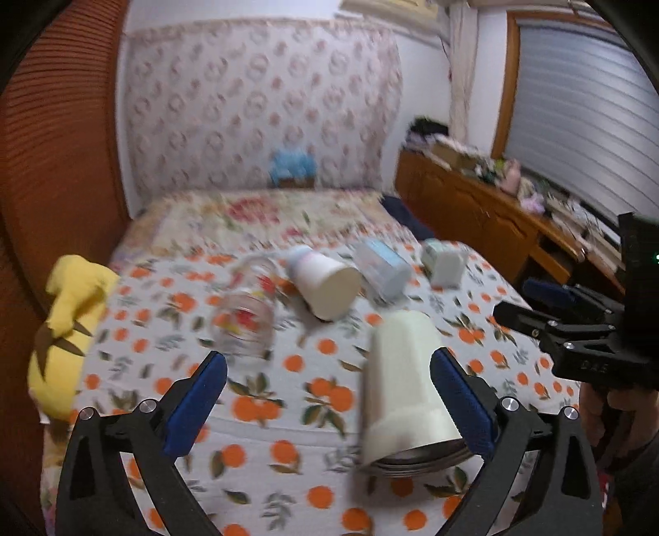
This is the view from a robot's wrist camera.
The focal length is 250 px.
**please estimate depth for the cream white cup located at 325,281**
About 26 cm

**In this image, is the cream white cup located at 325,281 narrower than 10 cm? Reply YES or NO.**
YES

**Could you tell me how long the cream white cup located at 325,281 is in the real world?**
About 9 cm

